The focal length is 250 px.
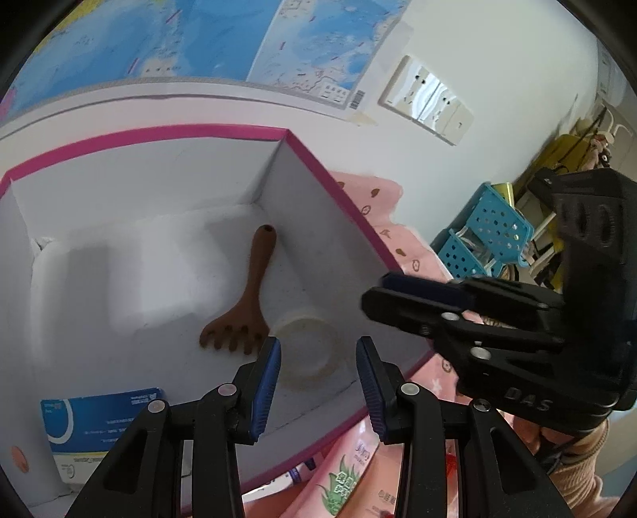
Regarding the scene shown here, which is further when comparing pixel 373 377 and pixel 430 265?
pixel 430 265

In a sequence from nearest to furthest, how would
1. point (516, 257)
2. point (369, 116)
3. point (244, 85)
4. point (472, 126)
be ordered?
point (244, 85)
point (369, 116)
point (472, 126)
point (516, 257)

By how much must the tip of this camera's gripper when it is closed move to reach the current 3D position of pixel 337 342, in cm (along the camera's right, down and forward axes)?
(1.7, 2.1, 8.5)

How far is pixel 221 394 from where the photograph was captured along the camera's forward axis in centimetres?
7.3

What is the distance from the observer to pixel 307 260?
23.3 cm

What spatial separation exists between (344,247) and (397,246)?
8.57 inches

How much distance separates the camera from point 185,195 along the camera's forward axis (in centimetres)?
21.4

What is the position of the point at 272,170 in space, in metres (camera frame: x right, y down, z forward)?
(-0.051, -0.119, 0.245)

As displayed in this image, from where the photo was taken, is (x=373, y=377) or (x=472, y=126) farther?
(x=472, y=126)

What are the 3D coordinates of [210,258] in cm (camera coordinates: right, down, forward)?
(-10.4, -2.1, 21.8)

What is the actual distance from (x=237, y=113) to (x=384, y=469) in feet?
1.193

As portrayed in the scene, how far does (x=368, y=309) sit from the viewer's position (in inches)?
4.98

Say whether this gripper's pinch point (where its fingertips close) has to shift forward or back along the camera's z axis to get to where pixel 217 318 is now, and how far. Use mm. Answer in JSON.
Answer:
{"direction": "forward", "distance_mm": 52}

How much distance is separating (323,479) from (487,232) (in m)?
0.810

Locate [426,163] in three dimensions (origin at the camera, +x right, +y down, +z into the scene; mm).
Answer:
(210, -230, 411)

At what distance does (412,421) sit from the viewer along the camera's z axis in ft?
0.214

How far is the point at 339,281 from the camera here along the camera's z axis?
20.7 cm

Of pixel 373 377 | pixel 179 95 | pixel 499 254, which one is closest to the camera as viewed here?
pixel 373 377

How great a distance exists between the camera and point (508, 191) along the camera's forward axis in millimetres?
560

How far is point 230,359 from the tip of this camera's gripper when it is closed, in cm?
8.8

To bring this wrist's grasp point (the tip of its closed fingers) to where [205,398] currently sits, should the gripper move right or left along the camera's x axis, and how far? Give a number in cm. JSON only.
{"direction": "left", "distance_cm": 3.9}

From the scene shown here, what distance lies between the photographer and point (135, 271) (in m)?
0.175

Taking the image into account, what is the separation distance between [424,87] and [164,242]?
388 mm

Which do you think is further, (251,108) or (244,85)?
(251,108)

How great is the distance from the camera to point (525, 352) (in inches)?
2.80

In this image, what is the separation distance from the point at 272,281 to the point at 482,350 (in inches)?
7.58

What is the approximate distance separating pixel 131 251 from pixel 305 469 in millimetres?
240
